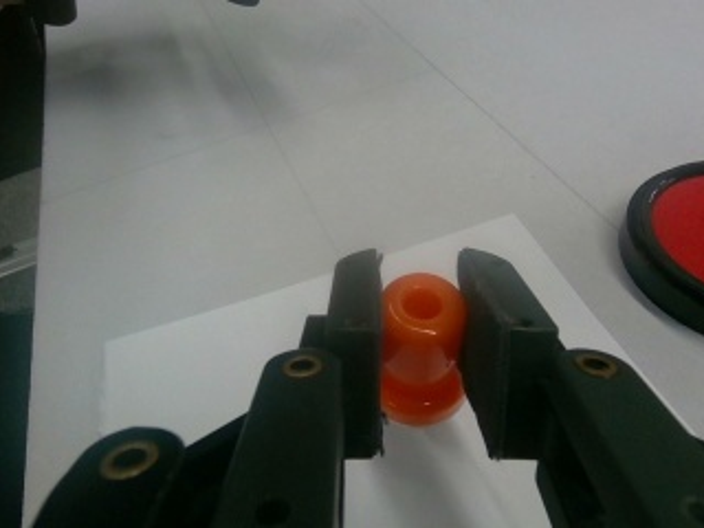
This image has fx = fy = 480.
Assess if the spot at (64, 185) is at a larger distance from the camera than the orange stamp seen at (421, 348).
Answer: Yes.
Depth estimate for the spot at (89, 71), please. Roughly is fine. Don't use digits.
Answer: Twenty-nine centimetres.
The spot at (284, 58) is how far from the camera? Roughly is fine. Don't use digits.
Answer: Twenty-seven centimetres.
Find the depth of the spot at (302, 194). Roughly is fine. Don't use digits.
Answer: Twenty centimetres.
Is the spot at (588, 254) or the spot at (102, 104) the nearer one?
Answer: The spot at (588, 254).
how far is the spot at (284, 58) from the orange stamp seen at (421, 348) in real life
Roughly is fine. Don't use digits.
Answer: Twenty-three centimetres.
